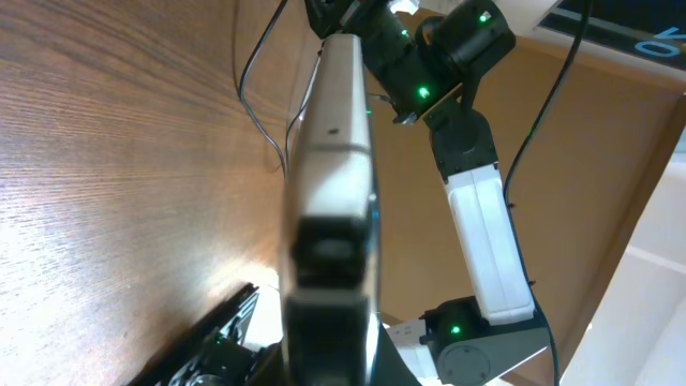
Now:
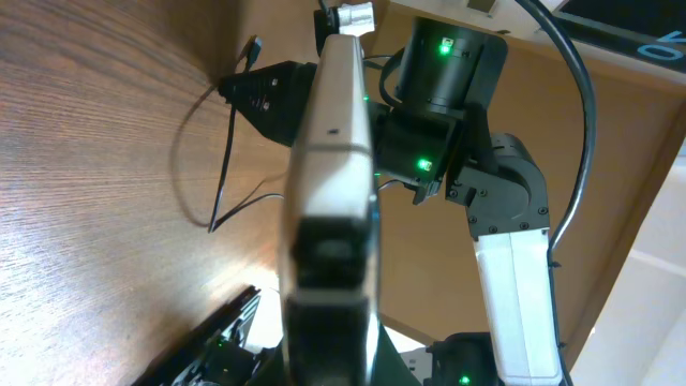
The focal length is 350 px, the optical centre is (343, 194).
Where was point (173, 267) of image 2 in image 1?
[170, 265]
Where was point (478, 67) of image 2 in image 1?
moved
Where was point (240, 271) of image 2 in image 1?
[239, 268]
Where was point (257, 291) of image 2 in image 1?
[255, 288]
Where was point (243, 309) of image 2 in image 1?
[241, 306]
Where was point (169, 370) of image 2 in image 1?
[167, 368]
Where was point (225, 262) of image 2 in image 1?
[223, 259]
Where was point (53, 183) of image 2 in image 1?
[47, 181]
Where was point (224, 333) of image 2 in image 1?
[222, 331]
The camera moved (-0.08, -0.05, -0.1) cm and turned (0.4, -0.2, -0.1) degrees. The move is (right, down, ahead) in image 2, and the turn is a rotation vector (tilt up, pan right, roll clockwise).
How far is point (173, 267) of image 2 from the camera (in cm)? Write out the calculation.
Same point in image 1: (170, 265)
Lens distortion: small
Corrected for the turn = (170, 265) rotated by (-0.4, 0.2, 0.1) degrees = (171, 267)
Shift in x = 171 − 173 = -2 px, too small to triangulate
Depth by eye ≈ 36.9 cm
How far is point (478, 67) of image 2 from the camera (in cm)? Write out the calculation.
Same point in image 1: it moved, so can't triangulate
Depth by eye ≈ 24.7 cm
